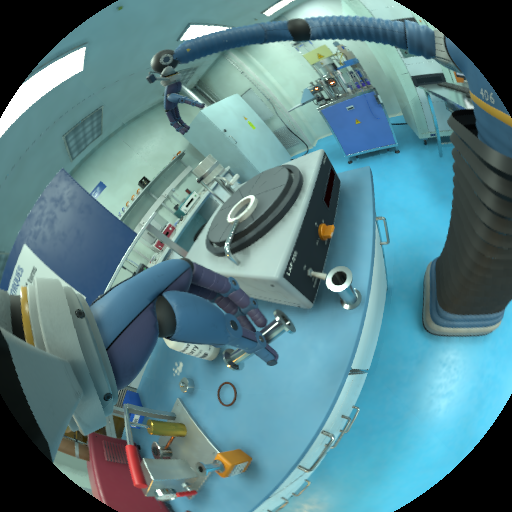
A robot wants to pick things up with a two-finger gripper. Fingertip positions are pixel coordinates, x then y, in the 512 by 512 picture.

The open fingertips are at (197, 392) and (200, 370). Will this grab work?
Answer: No

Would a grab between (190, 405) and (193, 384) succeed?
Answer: No

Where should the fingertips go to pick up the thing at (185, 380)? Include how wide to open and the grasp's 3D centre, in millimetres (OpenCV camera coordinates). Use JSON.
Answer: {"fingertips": [[187, 396], [189, 375]], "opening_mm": 66, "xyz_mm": [-188, 362, 370]}

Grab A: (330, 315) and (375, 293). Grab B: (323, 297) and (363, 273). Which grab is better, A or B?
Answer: B

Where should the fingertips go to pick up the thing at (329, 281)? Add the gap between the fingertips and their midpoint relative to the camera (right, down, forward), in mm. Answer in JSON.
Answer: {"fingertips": [[328, 297], [360, 276]], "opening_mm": 60, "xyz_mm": [135, 48, 241]}

